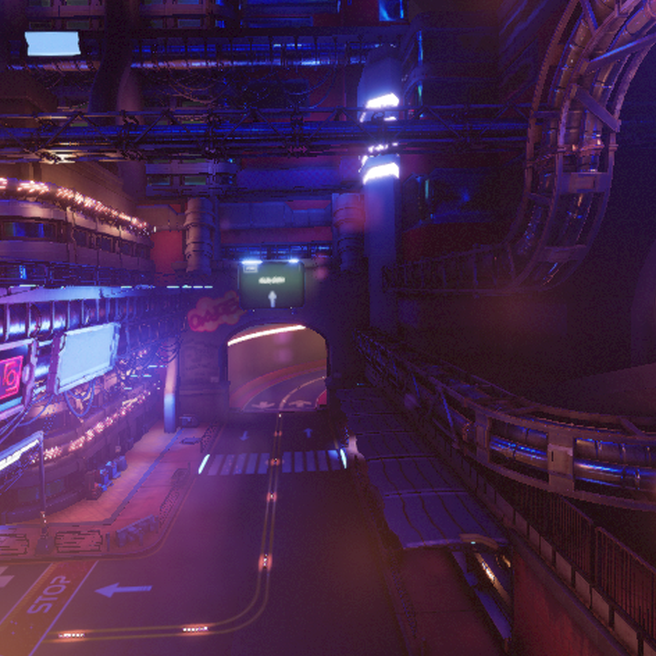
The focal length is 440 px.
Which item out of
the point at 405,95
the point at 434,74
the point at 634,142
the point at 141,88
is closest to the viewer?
the point at 634,142

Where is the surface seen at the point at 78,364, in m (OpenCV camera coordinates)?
(-13.39, 1.91, 23.25)

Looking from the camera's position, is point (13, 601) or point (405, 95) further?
point (405, 95)

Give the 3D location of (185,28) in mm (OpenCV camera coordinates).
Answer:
(-19300, -40518, 56545)

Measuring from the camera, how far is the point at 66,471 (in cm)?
3180

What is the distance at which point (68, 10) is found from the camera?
181 feet

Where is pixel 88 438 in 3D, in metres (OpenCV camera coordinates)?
(-18.44, 8.37, 33.71)

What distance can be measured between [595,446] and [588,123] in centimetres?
1157

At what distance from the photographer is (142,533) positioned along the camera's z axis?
2726 centimetres

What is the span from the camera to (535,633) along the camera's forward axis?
16.5 meters

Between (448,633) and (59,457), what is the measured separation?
27.3 meters

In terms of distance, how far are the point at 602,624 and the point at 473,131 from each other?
77.3 feet

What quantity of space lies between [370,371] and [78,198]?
3225 cm

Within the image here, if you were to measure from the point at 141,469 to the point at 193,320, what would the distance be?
17946 millimetres

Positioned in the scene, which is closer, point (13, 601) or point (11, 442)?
point (13, 601)

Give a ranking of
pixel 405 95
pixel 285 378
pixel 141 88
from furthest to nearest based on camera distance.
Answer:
1. pixel 285 378
2. pixel 141 88
3. pixel 405 95

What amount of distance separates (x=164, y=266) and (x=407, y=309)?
2898 centimetres

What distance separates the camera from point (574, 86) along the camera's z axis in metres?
15.6

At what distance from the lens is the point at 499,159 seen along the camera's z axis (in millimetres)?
42250

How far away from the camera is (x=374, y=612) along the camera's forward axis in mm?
22285

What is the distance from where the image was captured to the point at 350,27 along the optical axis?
5300cm

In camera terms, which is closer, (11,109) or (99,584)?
(99,584)

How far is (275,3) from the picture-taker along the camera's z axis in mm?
58516
